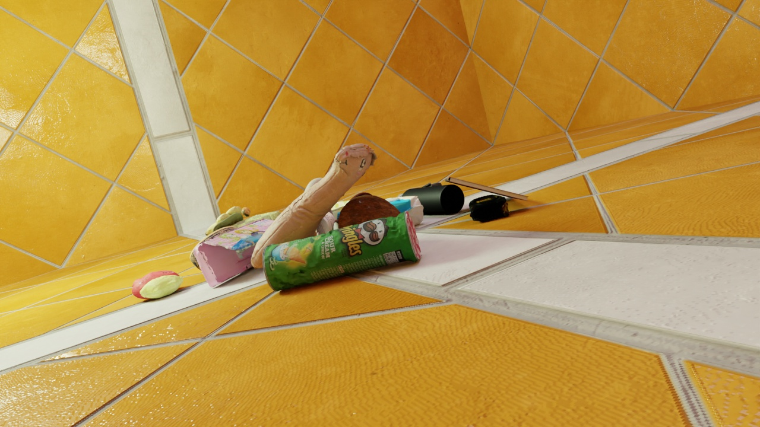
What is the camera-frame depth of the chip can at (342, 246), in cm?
78.9
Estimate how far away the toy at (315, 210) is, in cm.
88.2
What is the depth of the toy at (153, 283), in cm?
105.7
